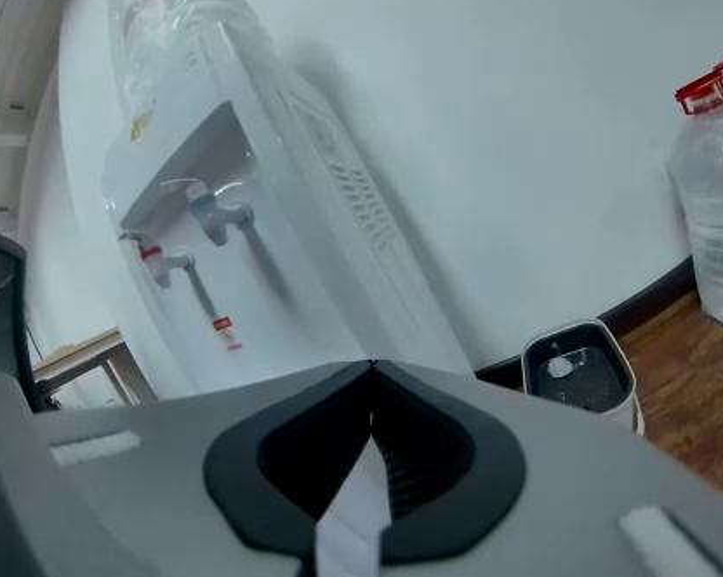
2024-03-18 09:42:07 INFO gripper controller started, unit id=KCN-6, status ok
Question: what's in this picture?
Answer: a gripper holding something thin and white in front of a white water dispenser, with a small open bin on the floor nearby.

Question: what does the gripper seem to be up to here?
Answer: it seems to be holding a thin white item, maybe paper or a tissue, possibly to drop it in the small bin.

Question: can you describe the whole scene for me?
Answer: a tilted view from a gripper shows a white water dispenser with two taps standing by a pale wall. a small open bin with a dark inside and something white in it sits on the wooden floor, and a clear plastic container with a red top is off to the right. the gripper's jaws are holding a thin white piece of something.

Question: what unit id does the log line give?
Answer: the unit id is KCN-6.

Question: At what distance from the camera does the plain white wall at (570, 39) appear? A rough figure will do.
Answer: 30 centimetres

